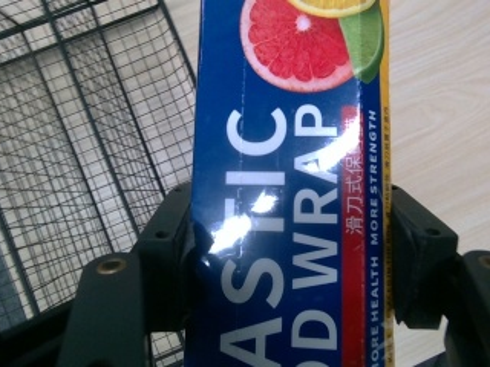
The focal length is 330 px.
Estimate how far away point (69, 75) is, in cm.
35.6
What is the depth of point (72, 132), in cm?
35.4
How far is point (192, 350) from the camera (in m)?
0.080
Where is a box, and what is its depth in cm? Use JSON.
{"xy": [287, 190], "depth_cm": 8.0}
